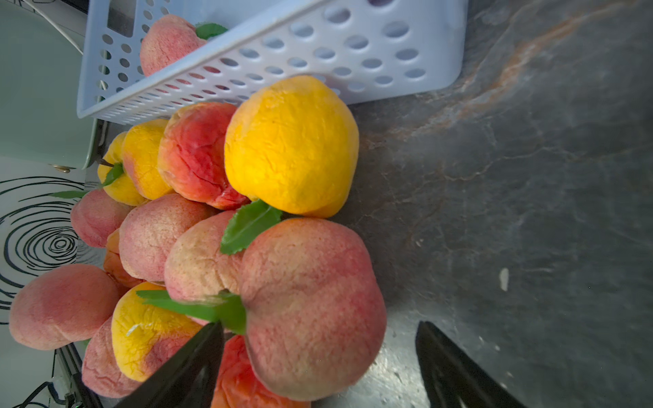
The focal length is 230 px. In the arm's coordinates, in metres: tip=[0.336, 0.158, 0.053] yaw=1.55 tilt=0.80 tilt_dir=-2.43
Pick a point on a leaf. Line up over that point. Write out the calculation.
Leaf: pixel (233, 313)
Going straight down, the gripper lands at: (320, 332)
Gap right in the picture ≈ -0.026 m
Gap up in the picture ≈ 0.008 m
Picture right, in the arm's axes = (cos(yaw), sin(yaw)) = (cos(1.55), sin(1.55)) = (0.021, 1.000)
Picture up, in the arm's axes = (-sin(yaw), cos(yaw)) = (-1.000, 0.021)
Move = gap right × picture right + gap up × picture up = -0.026 × (0.021, 1.000) + 0.008 × (-1.000, 0.021) = (-0.009, -0.026) m
Target = tip + move = (0.336, 0.158) + (-0.009, -0.026) = (0.327, 0.132) m
Distance to move = √((-0.009)² + (-0.026)²) = 0.028 m
Lined up before the move (within 0.02 m)? 0.028 ≥ 0.02, so no
